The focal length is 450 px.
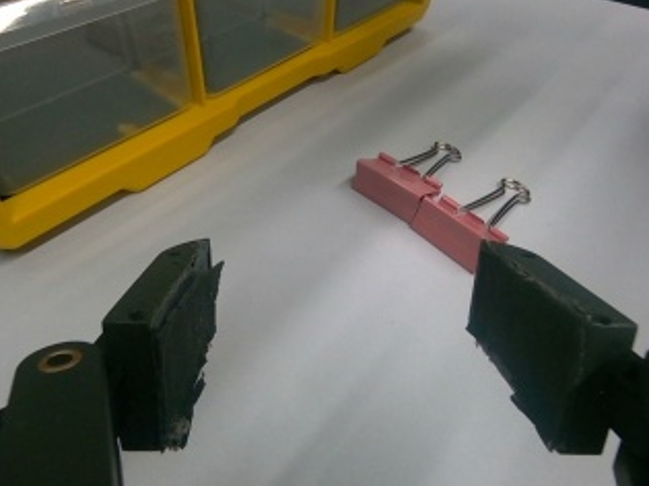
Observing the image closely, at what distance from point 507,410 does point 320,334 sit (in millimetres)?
81

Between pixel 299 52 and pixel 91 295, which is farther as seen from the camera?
pixel 299 52

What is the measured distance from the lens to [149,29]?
215 millimetres

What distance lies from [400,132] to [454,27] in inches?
7.29

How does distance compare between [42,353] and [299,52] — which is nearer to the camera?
[42,353]

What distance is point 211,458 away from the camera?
6.30 inches

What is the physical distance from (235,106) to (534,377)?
0.242 meters

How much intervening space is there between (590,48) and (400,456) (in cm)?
40.6

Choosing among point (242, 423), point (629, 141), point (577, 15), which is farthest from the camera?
point (577, 15)

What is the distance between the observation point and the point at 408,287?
21.9cm

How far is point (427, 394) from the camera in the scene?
7.19 inches

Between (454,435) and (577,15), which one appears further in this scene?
(577,15)

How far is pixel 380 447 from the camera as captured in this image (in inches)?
6.59

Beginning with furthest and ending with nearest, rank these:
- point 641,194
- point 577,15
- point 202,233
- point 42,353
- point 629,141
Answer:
point 577,15, point 629,141, point 641,194, point 202,233, point 42,353

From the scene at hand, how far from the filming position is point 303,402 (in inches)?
6.96

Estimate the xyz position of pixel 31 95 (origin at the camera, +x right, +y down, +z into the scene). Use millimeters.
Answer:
(-127, -64, 187)

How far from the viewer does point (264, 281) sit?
215 mm

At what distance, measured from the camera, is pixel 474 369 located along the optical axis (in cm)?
19.2

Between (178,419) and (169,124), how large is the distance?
211 mm

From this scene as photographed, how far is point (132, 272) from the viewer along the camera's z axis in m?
0.212

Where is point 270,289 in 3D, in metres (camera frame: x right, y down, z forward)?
(-0.026, 0.022, 0.212)

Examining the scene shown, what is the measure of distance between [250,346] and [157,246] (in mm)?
76

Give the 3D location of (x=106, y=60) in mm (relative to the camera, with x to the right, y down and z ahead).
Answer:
(-103, -86, 206)
